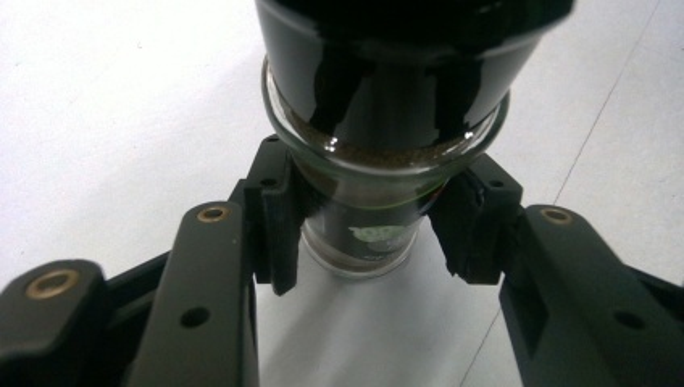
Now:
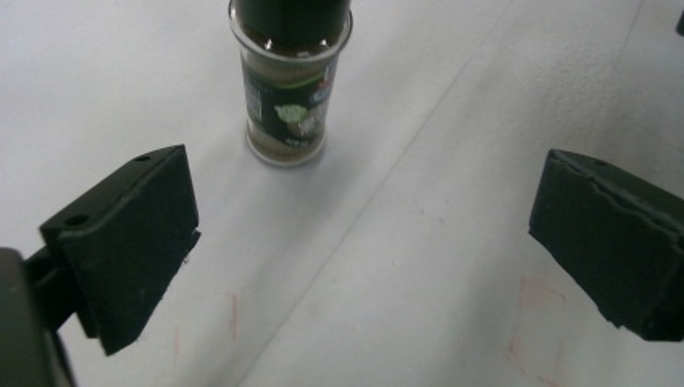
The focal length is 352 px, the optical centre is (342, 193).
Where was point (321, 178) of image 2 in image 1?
[412, 289]
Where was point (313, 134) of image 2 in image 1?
[405, 240]
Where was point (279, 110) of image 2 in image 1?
[357, 230]
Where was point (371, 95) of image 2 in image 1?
hidden
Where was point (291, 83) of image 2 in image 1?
[382, 203]
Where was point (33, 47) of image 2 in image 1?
[45, 116]
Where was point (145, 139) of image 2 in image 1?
[169, 236]
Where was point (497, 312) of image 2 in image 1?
out of view
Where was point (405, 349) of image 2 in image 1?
out of view
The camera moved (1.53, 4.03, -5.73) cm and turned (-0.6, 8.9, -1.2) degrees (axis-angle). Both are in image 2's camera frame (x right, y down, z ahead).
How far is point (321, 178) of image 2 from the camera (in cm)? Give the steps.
Same point in image 1: (412, 289)
Lens distortion: small
Without the rotation = (412, 289) rotated by (0.6, -8.9, 1.2) degrees = (354, 284)
Parallax in y = 284 - 178 = 106 px
Pixels from centre = 284 - 193 = 91 px
Depth = (focal length · move down - pixels from centre · move ahead) / parallax = (352 · 4.03 - 91 · (-5.73)) / 106 = (1418.56 - (-521.43)) / 106 = 1939.99 / 106 = 18.3 cm
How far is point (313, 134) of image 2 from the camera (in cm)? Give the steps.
Same point in image 1: (405, 240)
Lens distortion: small
Without the rotation = (405, 240) rotated by (0.6, -8.9, 1.2) degrees = (349, 236)
Parallax in y = 236 - 134 = 102 px
Pixels from centre = 236 - 193 = 43 px
Depth = (focal length · move down - pixels from centre · move ahead) / parallax = (352 · 4.03 - 43 · (-5.73)) / 102 = (1418.56 - (-246.39)) / 102 = 1664.95 / 102 = 16.3 cm
